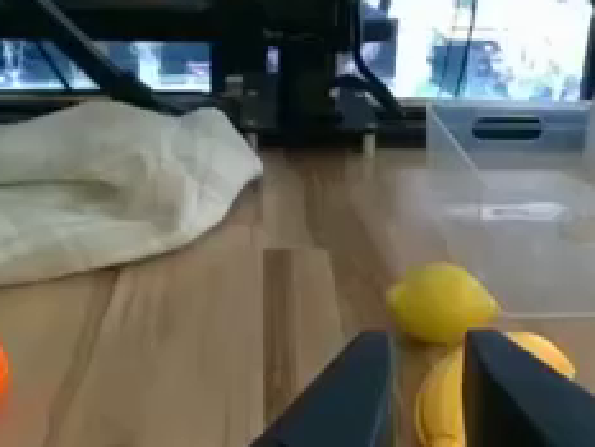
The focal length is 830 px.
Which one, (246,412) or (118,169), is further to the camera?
(118,169)

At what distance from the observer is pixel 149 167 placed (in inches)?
22.55

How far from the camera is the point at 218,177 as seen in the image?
23.92 inches

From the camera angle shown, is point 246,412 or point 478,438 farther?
point 246,412

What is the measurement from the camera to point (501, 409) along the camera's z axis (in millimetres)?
84

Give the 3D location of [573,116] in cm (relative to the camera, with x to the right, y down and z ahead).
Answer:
(26.5, -10.3, 77.4)

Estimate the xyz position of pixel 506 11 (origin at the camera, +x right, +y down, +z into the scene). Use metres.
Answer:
(0.788, -0.794, 3.045)

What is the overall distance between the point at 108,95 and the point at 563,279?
428 millimetres

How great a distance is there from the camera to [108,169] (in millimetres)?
585

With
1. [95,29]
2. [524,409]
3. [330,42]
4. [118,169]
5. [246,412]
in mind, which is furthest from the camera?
[95,29]

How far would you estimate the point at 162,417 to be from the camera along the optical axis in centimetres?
38.5

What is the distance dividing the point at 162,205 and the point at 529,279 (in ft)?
0.80

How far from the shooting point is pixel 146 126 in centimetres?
61.7

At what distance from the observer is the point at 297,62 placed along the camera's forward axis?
29.28 inches

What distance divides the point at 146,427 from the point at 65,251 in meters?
0.17

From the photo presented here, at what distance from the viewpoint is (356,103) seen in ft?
2.59

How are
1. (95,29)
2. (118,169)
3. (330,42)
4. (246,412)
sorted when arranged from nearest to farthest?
(246,412) → (118,169) → (330,42) → (95,29)

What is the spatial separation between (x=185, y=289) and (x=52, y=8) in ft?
1.12

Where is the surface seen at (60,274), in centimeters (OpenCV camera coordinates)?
(-14.2, 3.1, 51.3)

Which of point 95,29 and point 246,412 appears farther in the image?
point 95,29

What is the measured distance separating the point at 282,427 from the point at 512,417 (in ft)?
0.07

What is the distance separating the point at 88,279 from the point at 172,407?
0.14 meters

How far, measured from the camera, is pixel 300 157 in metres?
0.73
